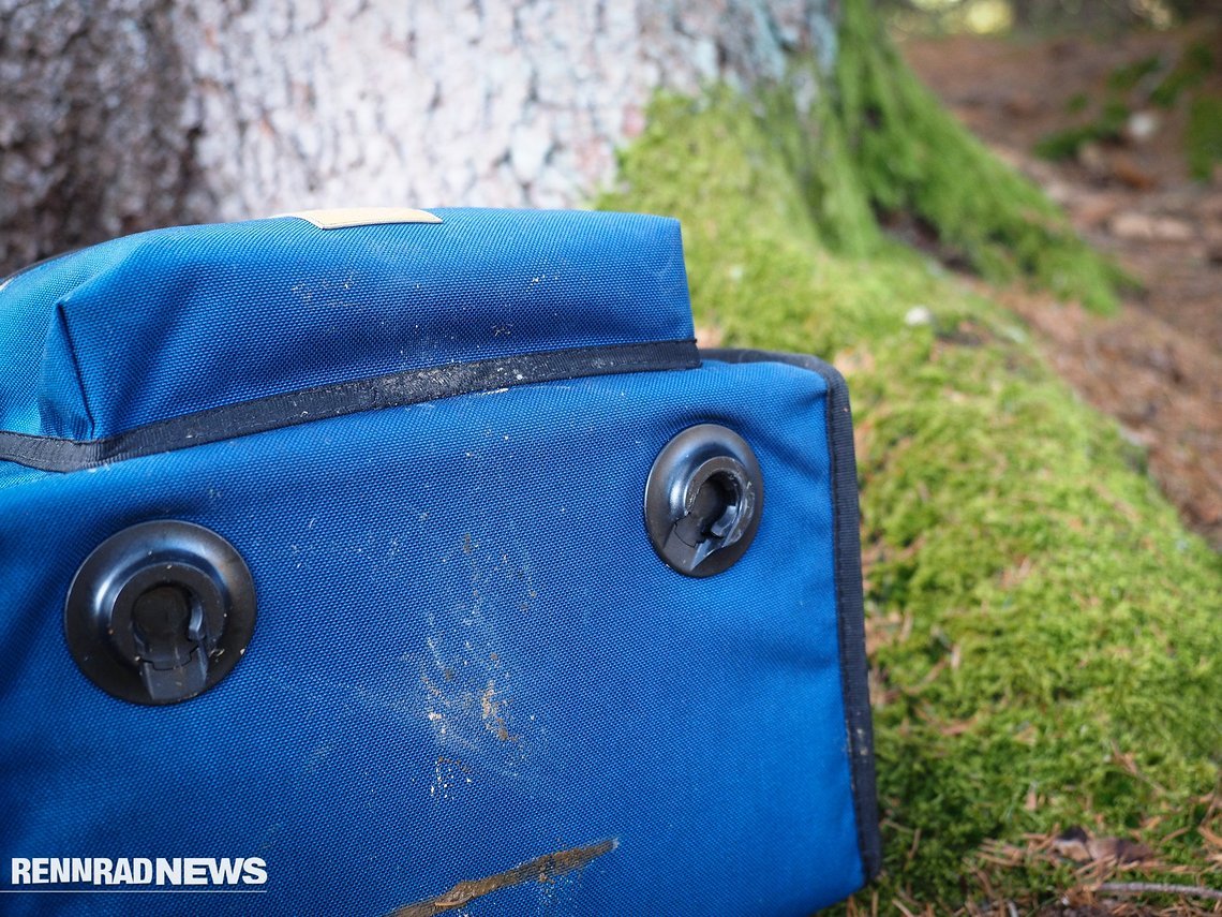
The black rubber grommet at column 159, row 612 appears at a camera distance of 29.5 centimetres.
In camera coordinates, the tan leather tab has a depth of 33.6 centimetres.
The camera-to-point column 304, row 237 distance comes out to 31.9 centimetres.
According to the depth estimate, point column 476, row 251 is 33.3 centimetres from the camera.
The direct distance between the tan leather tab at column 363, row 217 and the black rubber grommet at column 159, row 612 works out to 9.9 centimetres.
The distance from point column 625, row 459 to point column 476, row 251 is 5.7 centimetres.
